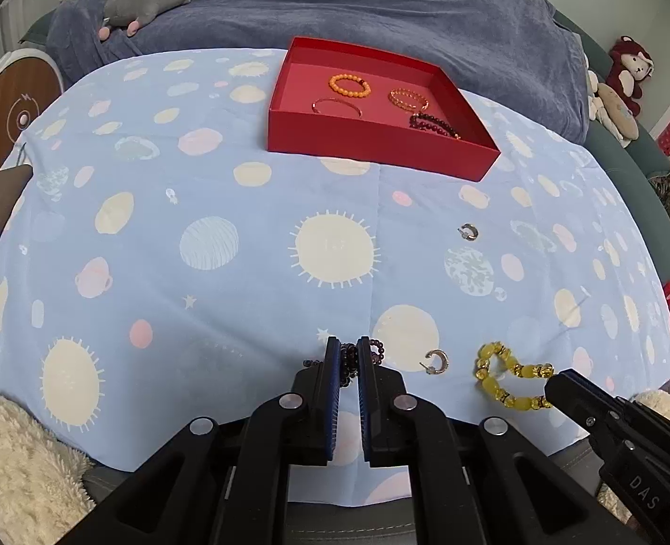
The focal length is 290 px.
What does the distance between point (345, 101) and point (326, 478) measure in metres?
0.394

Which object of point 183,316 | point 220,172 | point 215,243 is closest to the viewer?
point 183,316

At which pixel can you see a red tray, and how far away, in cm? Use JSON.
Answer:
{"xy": [376, 142], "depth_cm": 25.5}

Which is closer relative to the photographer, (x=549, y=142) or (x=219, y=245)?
(x=219, y=245)

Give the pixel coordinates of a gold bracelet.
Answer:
(410, 98)

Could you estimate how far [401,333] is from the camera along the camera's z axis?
0.198 meters

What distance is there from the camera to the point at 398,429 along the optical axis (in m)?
0.071

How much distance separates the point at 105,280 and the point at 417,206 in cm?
27.5

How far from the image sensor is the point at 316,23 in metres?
0.658

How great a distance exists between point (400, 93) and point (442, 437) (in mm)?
445

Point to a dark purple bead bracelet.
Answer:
[348, 361]

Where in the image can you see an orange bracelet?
(350, 85)

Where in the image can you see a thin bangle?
[337,104]

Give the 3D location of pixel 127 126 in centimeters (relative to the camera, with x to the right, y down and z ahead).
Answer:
(-25.4, -17.4, 25.5)

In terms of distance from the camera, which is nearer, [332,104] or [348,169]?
[348,169]

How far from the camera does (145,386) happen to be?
148 mm

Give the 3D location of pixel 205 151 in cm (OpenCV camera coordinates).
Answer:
(-12.8, -11.7, 25.0)

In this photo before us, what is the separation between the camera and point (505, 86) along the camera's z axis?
76.0cm

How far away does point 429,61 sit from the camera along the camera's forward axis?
2.390 ft

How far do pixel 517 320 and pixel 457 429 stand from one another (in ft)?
0.648

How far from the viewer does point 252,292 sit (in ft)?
0.635

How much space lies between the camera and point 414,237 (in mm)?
241
